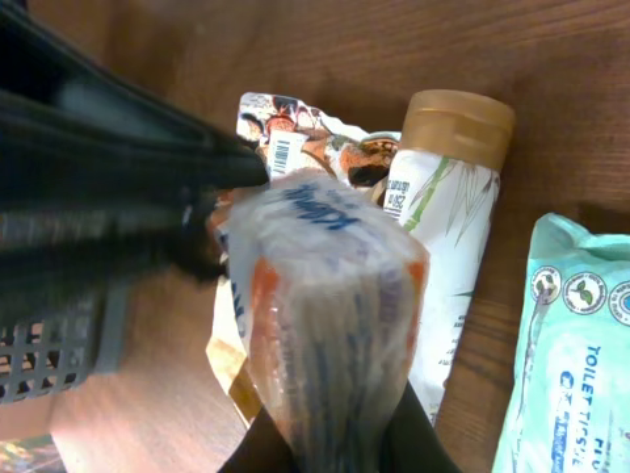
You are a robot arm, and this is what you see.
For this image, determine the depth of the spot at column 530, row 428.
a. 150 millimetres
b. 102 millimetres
a. 150 millimetres
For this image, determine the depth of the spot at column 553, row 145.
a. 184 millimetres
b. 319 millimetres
a. 184 millimetres
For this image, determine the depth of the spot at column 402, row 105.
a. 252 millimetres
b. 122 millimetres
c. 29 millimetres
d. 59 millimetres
a. 252 millimetres
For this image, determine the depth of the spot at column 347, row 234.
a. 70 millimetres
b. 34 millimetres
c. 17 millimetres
a. 70 millimetres
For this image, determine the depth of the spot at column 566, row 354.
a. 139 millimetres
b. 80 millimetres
a. 139 millimetres
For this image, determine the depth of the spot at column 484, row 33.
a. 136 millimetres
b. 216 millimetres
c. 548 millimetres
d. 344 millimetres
b. 216 millimetres
